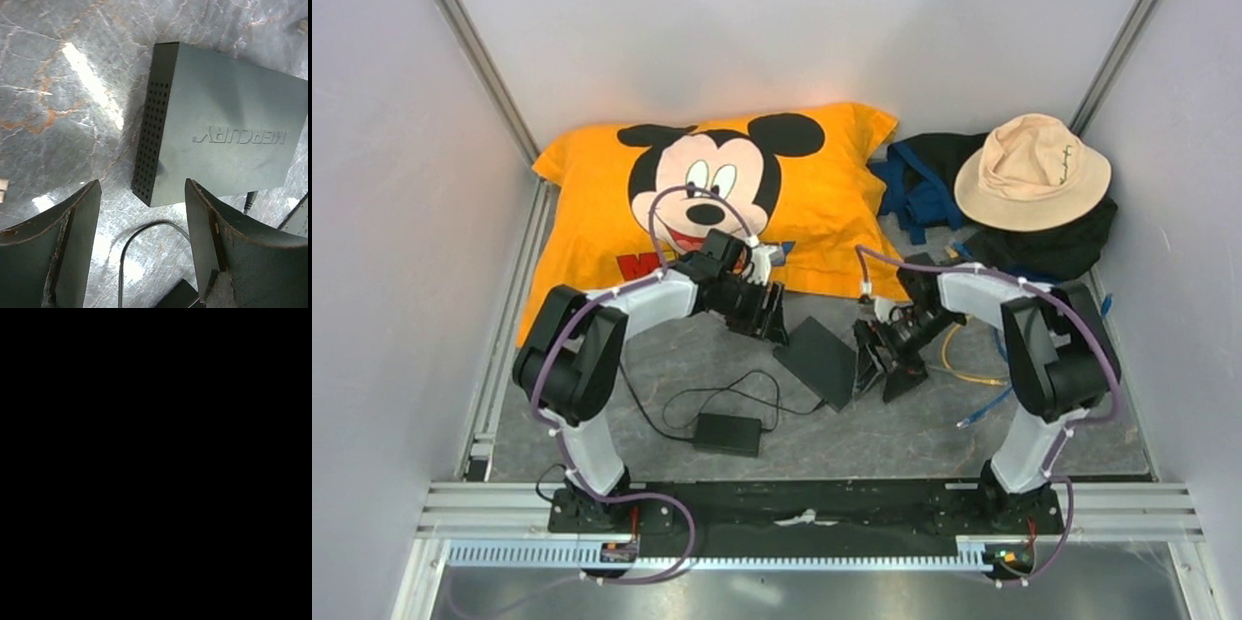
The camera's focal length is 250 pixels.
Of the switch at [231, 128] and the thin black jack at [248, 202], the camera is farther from the thin black jack.
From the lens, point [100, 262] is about 186 mm away.
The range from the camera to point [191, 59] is 142 mm.
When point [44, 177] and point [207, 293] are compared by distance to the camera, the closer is point [207, 293].
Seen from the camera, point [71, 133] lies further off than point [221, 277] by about 62 mm.
